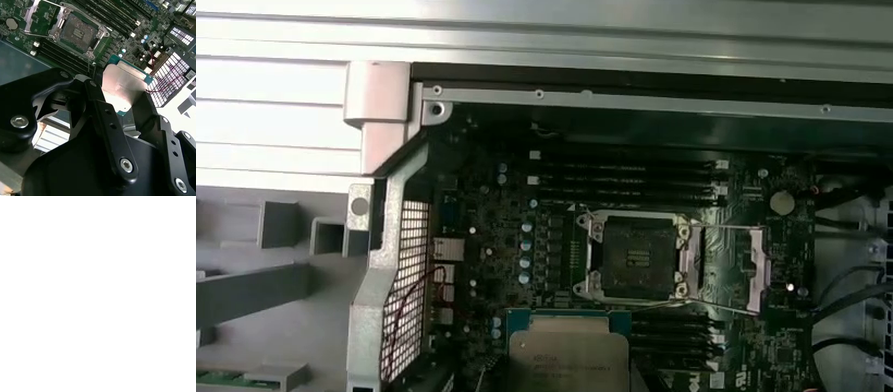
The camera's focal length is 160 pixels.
**Question:** Which of the socket at (74,32) or the cpu at (122,84) is the shorter distance from the camera?
**Answer:** cpu

**Question:** the spot at (176,15) further than 23 inches from cam
**Answer:** No.

**Question:** Figure out the depth difference between the spot at (43,58) and the closer spot at (108,113)
(in inches) Number only.
**Answer:** 10.2

**Question:** I want to know how far the spot at (108,143) is from the camera. (in inches) Number only.
**Answer:** 2.7

**Question:** The spot at (167,54) — depth? (in inches) Number only.
**Answer:** 11.8

**Question:** Guess how far the spot at (190,112) is from the lens. (in inches) Number only.
**Answer:** 16.7

**Question:** Along the viewing direction, how far away is the spot at (8,59)? (in inches) Number only.
**Answer:** 11.8

